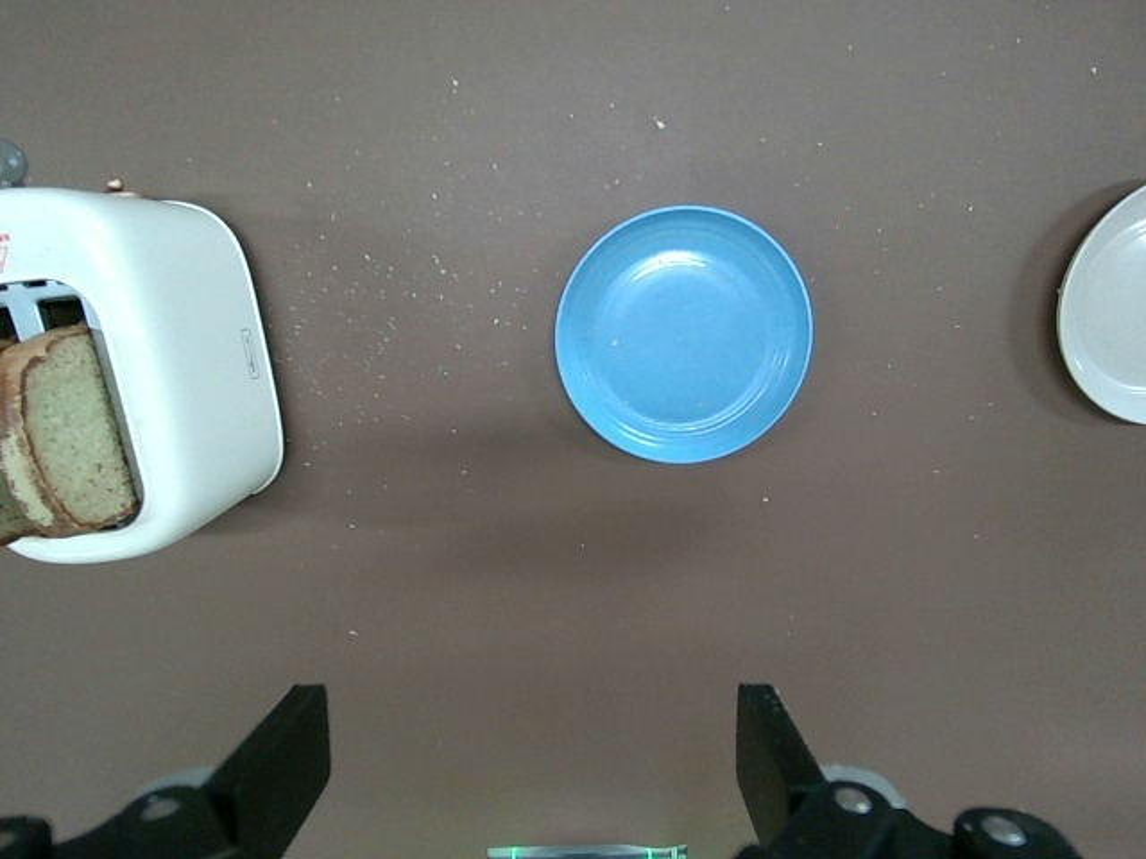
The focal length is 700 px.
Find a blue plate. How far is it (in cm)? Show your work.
Pixel: (683, 333)
Endpoints: (555, 335), (813, 335)
Span in the image = 813 - 555 = 258 px
True span ~ 19.9 cm
Depth = focal length * true span / span in the image = 700 * 19.9 / 258 = 54.0 cm
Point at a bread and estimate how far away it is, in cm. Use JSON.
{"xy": [72, 448], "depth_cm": 36.7}
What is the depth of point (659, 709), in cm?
63.8
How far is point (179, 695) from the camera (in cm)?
63.0
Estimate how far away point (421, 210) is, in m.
0.53
